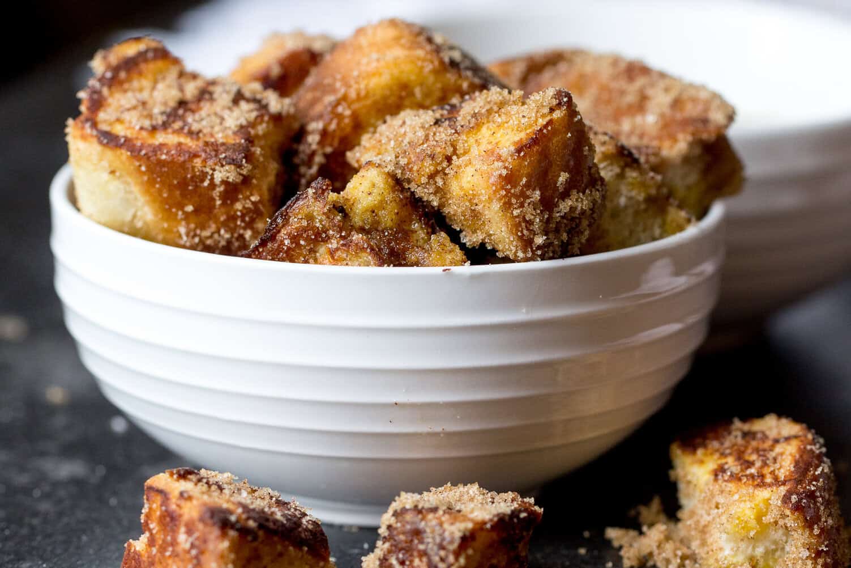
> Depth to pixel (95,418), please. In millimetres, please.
About 416 millimetres
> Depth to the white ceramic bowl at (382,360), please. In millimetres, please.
About 315 millimetres
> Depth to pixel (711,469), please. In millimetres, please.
About 343 millimetres
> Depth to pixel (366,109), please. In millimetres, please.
About 346 millimetres
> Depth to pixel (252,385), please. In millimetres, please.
About 322 millimetres
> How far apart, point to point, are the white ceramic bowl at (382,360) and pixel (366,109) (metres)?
About 0.064 metres
